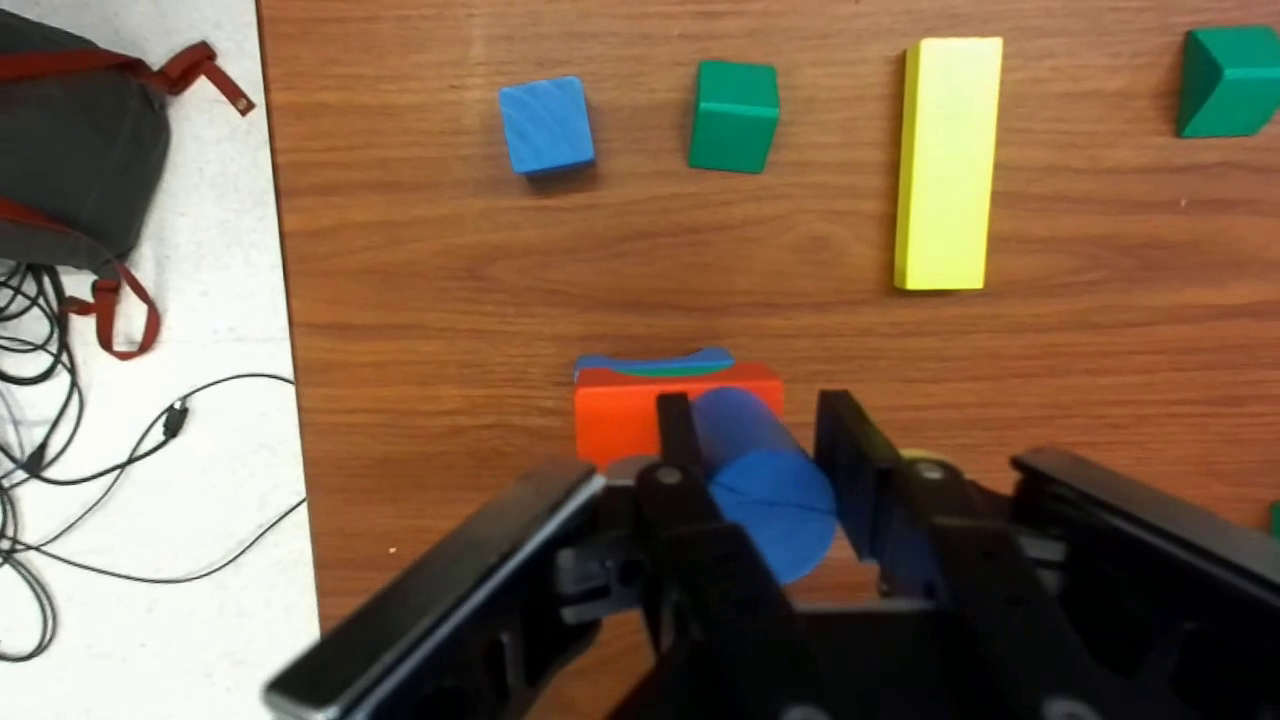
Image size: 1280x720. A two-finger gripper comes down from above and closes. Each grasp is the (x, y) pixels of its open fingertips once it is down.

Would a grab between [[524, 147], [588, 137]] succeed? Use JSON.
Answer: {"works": false, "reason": "too_narrow"}

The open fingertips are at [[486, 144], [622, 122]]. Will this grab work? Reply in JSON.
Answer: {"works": true}

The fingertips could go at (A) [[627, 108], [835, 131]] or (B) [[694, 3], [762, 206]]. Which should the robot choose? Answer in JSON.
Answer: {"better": "A", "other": "slips"}

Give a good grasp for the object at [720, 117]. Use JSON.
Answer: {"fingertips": [[662, 112], [801, 119]]}

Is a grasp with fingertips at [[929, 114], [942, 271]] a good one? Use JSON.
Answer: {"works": false, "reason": "too_narrow"}

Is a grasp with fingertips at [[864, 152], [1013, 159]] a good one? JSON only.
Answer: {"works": true}

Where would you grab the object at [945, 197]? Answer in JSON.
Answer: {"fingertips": [[868, 169], [1008, 169]]}

